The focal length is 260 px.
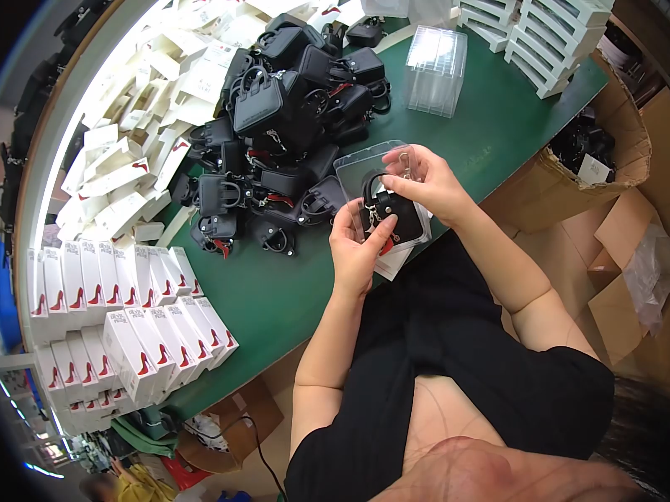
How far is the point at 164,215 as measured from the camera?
0.607 meters

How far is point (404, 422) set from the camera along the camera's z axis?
0.636ft

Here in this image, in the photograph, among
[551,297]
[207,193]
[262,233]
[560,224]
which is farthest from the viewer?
[560,224]

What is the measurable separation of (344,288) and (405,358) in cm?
11.7

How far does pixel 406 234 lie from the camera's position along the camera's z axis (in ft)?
1.059

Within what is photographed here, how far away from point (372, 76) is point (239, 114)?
0.919 feet

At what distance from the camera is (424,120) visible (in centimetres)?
44.0

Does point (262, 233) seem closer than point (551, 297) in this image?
No

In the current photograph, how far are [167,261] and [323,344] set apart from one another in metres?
0.414

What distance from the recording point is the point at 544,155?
38.6 cm

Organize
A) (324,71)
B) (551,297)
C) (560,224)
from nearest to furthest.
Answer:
(551,297)
(324,71)
(560,224)

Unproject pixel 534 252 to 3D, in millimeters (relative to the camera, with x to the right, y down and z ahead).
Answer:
(932, 3, 946)

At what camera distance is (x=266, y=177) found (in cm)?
39.0

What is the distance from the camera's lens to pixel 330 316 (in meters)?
0.343

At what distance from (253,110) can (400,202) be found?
0.226m

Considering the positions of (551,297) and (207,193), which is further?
(207,193)

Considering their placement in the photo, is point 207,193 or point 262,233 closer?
point 207,193

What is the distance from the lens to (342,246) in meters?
0.325

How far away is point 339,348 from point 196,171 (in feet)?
1.835

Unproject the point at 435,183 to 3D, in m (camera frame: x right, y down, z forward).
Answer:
(0.113, -0.077, 0.270)

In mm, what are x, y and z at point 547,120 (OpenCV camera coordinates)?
(449, -290, 358)

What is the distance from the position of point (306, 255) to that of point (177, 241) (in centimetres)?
36.9

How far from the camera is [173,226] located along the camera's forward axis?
58.5cm
